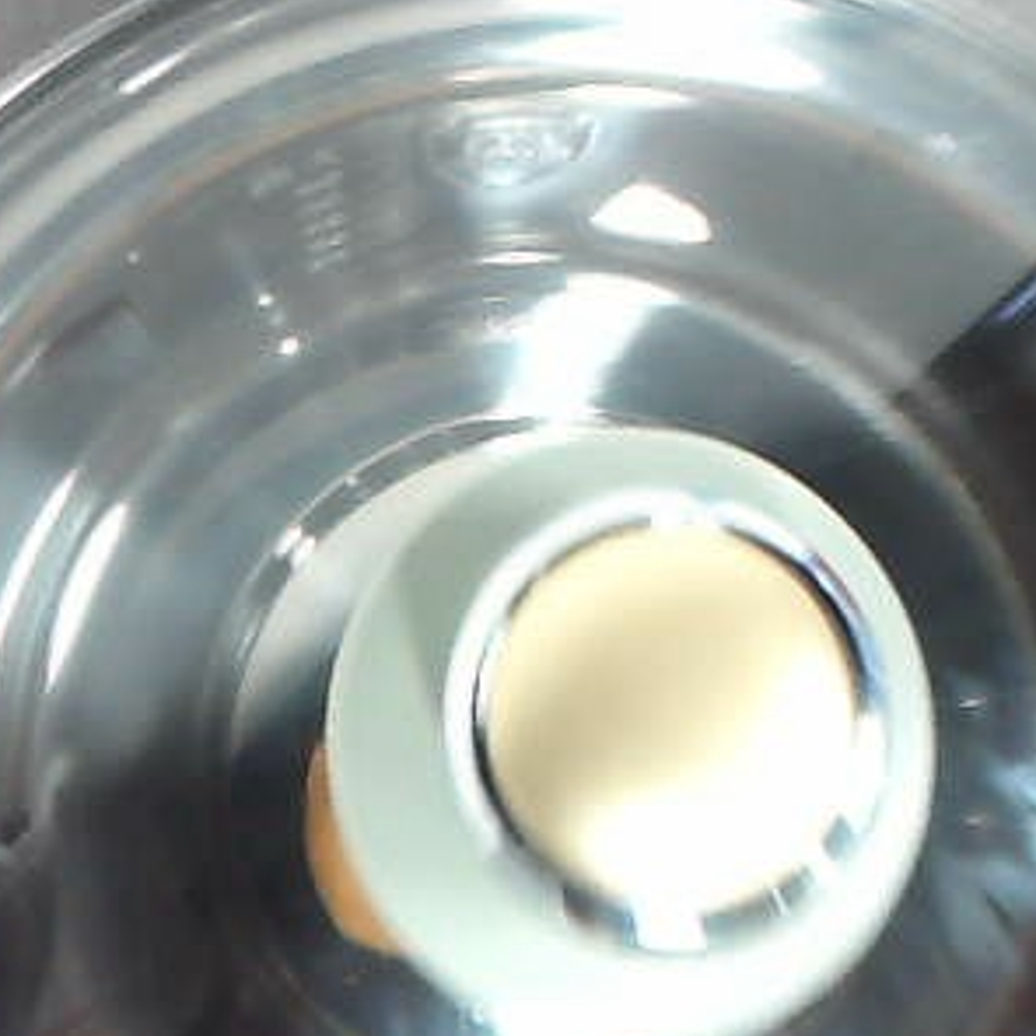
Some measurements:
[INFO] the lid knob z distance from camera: 6 in
